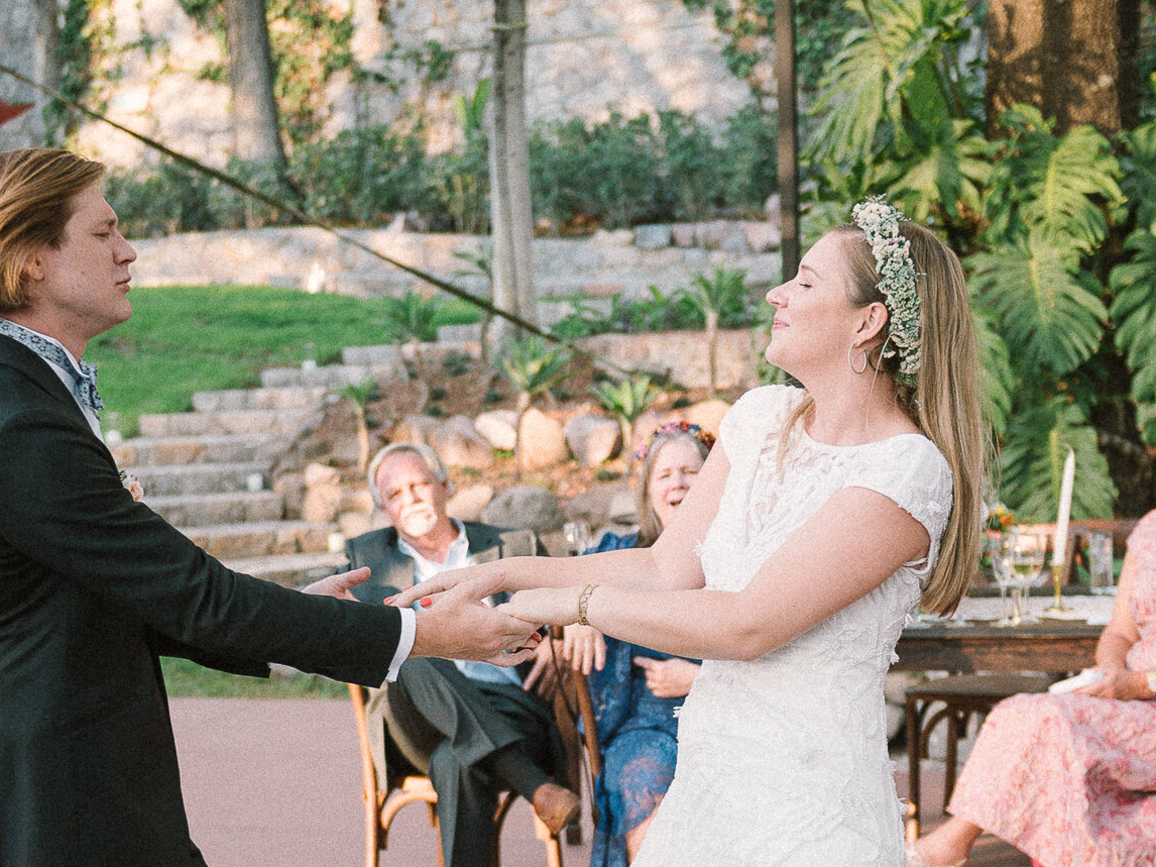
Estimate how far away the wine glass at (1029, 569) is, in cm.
476.6
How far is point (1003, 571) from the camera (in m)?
4.801
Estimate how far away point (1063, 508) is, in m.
5.121
